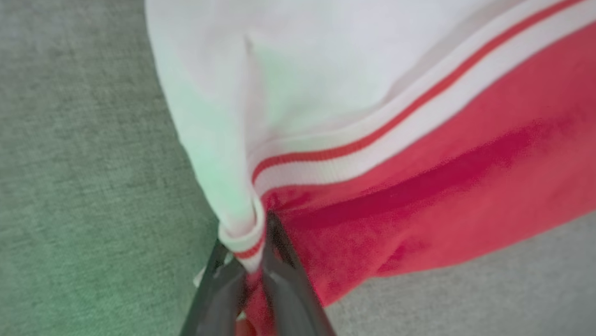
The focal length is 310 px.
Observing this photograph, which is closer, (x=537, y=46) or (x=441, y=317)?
(x=537, y=46)

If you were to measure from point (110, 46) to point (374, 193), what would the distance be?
8.9cm

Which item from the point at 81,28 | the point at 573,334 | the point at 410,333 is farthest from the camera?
the point at 573,334

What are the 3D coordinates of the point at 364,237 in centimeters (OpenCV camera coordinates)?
(2.0, 2.2, 10.2)

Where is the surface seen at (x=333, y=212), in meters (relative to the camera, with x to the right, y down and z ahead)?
(0.011, 0.014, 0.101)

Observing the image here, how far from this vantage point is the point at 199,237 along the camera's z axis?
0.316 ft

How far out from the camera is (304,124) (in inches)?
3.55

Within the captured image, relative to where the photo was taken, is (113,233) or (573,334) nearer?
(113,233)

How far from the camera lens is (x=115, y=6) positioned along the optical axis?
76mm

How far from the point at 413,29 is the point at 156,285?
0.361ft

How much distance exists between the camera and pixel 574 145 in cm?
12.6

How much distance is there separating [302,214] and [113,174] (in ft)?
0.19

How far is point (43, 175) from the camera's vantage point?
0.253 ft

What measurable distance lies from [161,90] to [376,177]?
0.227 feet

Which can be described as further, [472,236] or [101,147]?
[472,236]

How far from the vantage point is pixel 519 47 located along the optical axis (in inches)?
4.32

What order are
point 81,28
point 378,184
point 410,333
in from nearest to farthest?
point 81,28 → point 378,184 → point 410,333

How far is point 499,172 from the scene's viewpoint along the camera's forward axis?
0.12 m

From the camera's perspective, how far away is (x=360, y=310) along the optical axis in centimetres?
13.4

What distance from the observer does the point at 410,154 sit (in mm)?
105

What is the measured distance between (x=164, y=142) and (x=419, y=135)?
0.08 meters

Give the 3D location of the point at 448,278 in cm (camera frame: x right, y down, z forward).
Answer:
(6.3, 4.7, 13.9)
